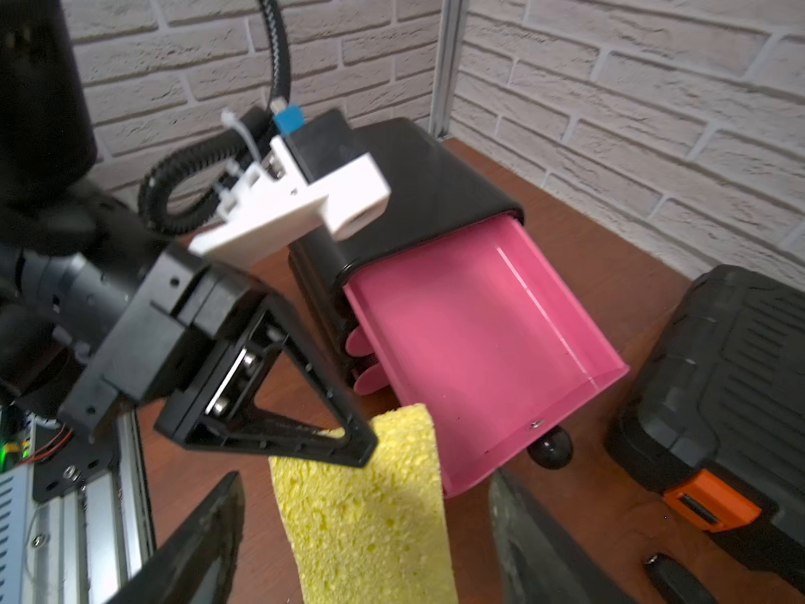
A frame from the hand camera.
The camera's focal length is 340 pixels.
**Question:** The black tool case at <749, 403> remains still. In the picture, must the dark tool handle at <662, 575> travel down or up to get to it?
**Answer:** up

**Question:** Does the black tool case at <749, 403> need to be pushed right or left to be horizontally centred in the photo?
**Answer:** left

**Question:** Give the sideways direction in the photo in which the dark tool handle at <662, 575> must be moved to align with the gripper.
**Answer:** left

